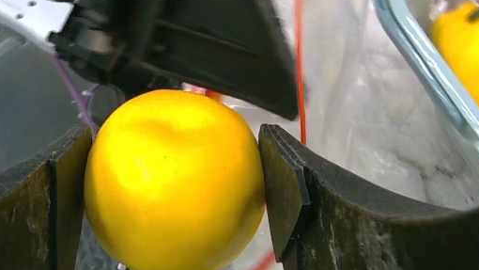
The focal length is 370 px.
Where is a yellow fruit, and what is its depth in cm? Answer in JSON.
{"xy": [175, 198], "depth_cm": 11.1}
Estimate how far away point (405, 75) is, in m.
0.338
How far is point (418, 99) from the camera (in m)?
0.324
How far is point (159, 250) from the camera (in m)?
0.110
